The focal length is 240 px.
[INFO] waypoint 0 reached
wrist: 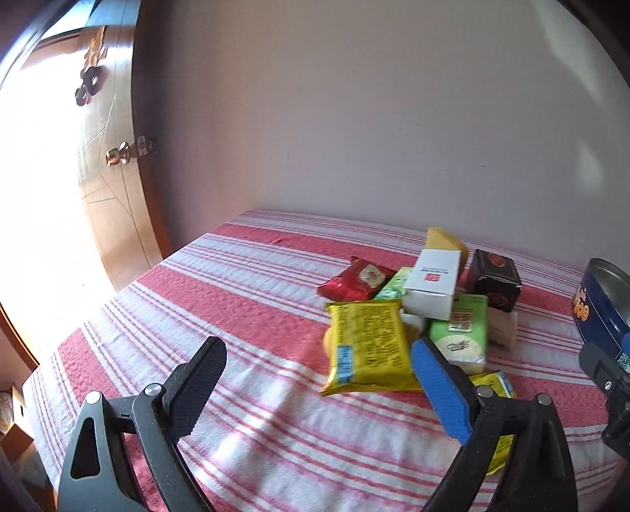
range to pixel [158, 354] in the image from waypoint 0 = 0.179 meters
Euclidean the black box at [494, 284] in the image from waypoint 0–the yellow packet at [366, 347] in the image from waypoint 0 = 0.149 meters
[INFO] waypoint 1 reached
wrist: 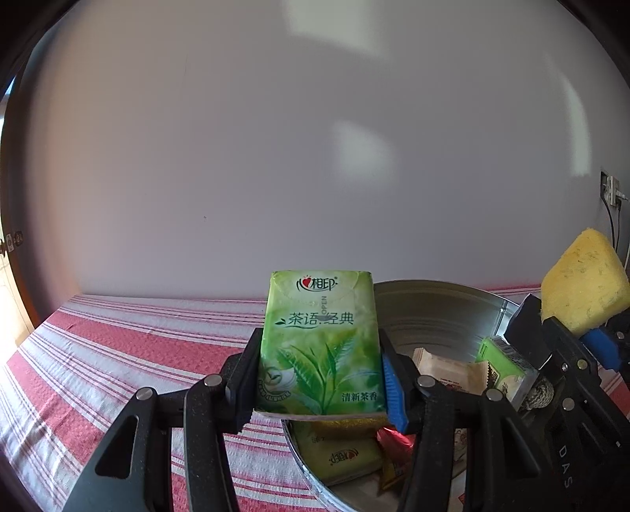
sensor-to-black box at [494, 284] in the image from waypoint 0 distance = 0.184 meters
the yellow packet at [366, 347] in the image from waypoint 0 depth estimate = 0.143 meters
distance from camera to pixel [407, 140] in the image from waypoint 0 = 0.330 meters
